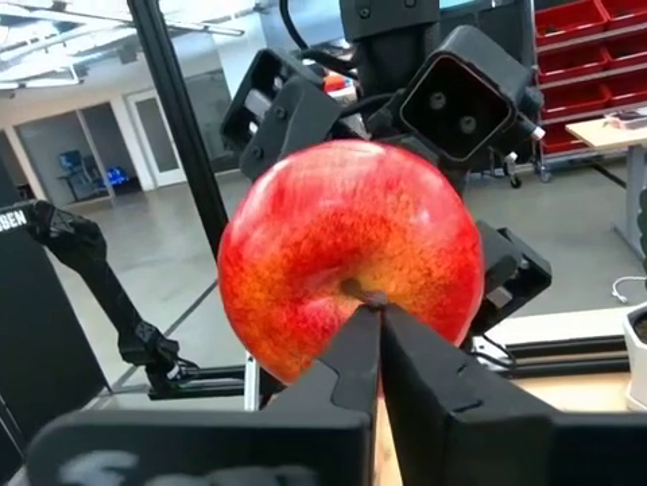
the spot at [197, 26] depth (m) = 4.97
distance between the spot at [182, 204] and the spot at [47, 139] (m) = 1.71
the spot at [100, 335]–the spot at [197, 26] distance (m) = 3.61
the spot at [182, 204] range from camera (m) = 5.40
the spot at [100, 335] vs the spot at [82, 72] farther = spot at [82, 72]
depth at the spot at [2, 366] (m) = 1.99
the spot at [23, 60] z-depth (m) = 4.91
